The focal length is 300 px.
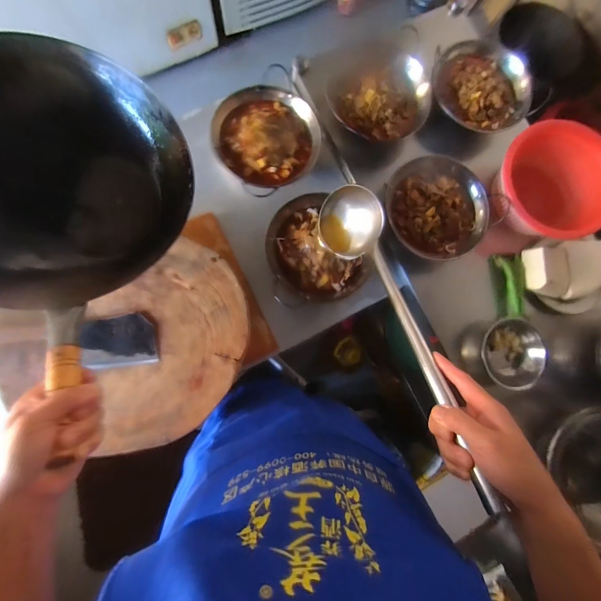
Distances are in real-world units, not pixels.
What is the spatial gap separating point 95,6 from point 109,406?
51.03 inches

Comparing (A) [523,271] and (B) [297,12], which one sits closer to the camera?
(A) [523,271]

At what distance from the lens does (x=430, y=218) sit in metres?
0.64

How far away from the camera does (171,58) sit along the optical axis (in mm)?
1242

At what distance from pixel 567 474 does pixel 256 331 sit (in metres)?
0.72

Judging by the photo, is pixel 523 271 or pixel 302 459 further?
pixel 523 271

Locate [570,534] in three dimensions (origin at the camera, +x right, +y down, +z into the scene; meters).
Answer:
(0.247, 0.214, 0.277)

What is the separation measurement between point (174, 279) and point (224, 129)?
347 millimetres

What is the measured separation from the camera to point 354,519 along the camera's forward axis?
0.879 ft

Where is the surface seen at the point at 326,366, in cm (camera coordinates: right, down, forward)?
(11.1, 27.6, 126.7)

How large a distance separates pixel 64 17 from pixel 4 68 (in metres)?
0.96

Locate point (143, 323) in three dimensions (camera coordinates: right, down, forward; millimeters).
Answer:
(-278, 40, 535)

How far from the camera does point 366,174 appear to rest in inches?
31.07

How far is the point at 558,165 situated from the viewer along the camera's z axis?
658 millimetres

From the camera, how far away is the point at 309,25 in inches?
56.98

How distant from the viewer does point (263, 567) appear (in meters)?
0.19

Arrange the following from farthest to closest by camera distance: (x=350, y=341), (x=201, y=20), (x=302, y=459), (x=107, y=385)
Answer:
(x=201, y=20) → (x=350, y=341) → (x=107, y=385) → (x=302, y=459)

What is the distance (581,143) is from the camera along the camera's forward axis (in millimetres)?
613

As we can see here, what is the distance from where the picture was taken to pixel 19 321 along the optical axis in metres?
0.53

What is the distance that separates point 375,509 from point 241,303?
1.264ft

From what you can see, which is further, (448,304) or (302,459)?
(448,304)

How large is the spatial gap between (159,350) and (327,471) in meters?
0.37

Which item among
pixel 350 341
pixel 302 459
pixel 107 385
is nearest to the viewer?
pixel 302 459
